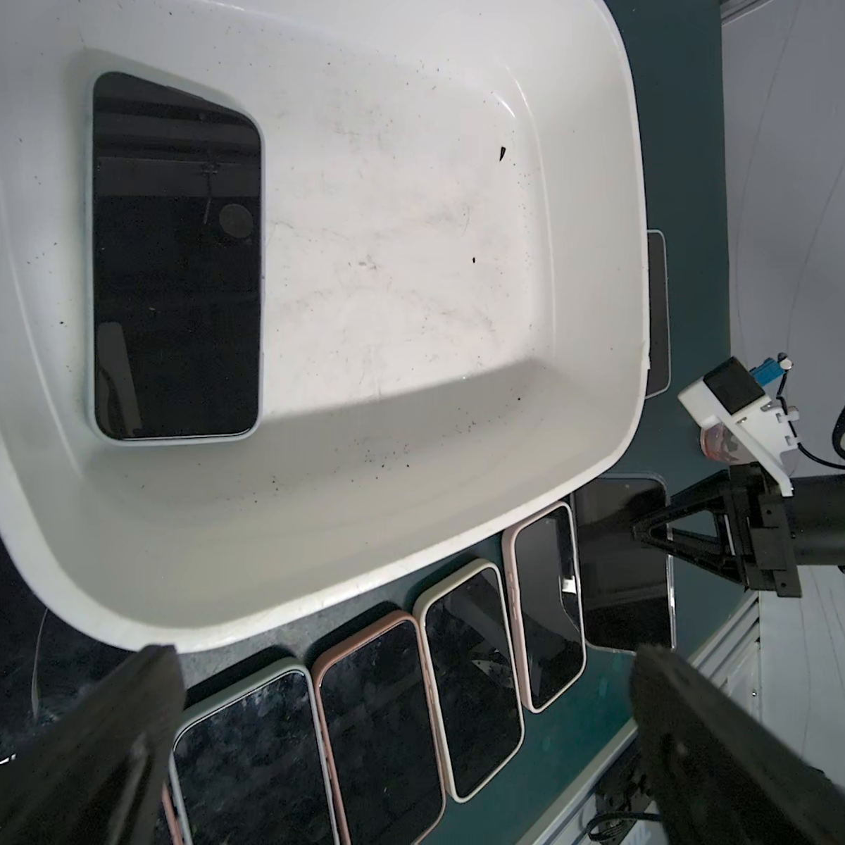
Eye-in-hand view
Q1. what's the forward distance to the top phone @ [173, 148] from the fingertips along the gripper's axis
(a) 7 in (b) 3 in
A1. a

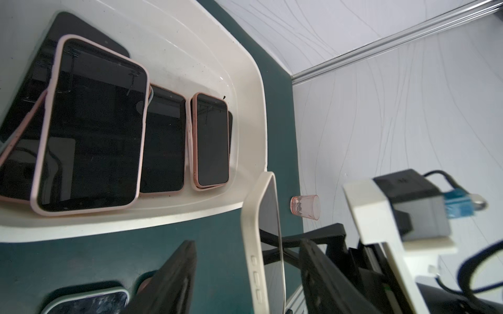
Q2. what's the forward distance to the pink-cased phone @ [51, 89] from the fingertips along the gripper's axis
(a) 2 in (b) 4 in
A2. b

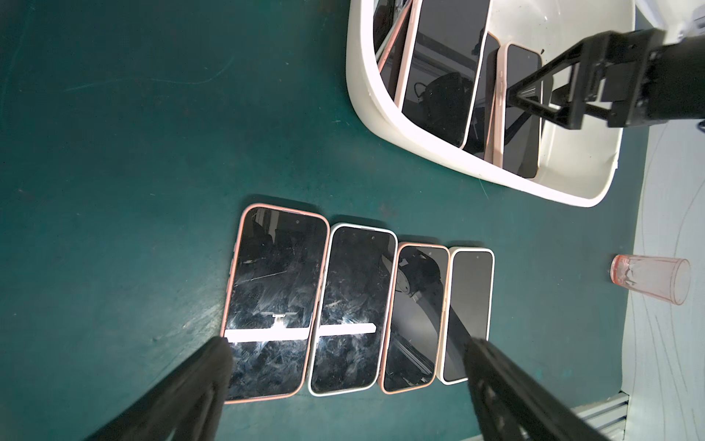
Q3. what's the forward distance to the phone @ [275, 280] from the fingertips along the gripper's axis
(a) 4 in (b) 8 in (c) 6 in (d) 12 in
A3. a

